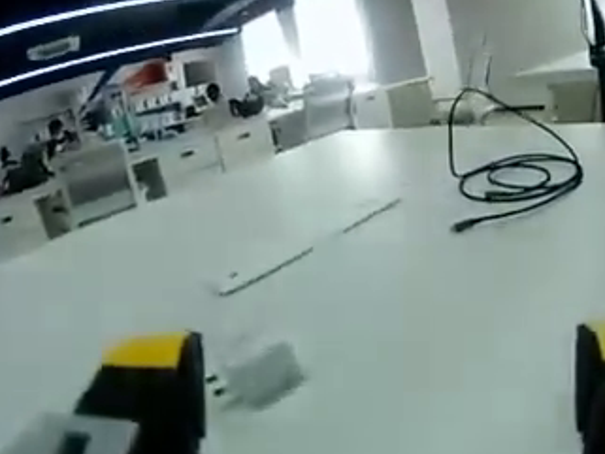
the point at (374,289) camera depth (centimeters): 37
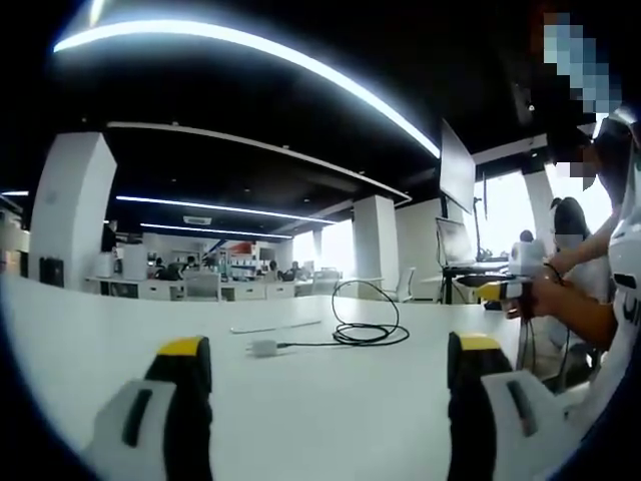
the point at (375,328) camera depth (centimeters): 55
